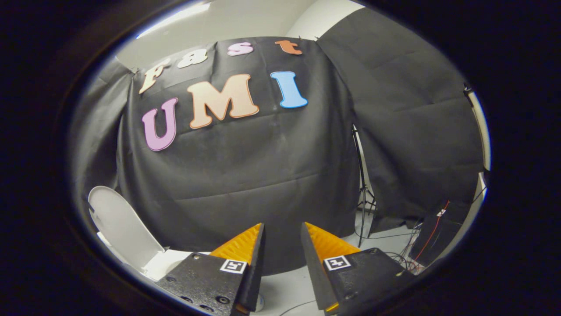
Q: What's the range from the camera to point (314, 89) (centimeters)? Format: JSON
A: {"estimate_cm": 71.3}
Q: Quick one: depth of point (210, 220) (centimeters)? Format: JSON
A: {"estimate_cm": 59.7}
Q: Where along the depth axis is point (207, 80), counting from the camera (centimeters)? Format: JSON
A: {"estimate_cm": 56.4}
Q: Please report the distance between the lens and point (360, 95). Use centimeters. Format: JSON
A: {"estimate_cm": 74.9}
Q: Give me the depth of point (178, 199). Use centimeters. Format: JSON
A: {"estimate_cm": 55.4}
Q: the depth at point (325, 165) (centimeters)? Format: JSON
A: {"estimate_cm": 74.6}
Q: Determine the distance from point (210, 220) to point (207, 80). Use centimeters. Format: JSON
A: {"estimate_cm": 86.7}
